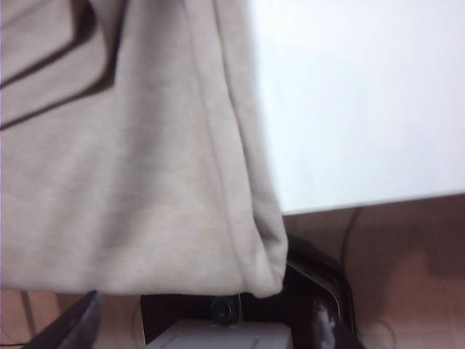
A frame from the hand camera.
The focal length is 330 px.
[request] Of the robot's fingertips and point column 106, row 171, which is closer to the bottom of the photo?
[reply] the robot's fingertips
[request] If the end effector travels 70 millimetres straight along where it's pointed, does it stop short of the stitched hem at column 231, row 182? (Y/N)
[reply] N
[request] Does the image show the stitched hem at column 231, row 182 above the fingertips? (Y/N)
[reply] Y
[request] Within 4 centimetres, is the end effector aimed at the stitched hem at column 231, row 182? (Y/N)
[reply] Y
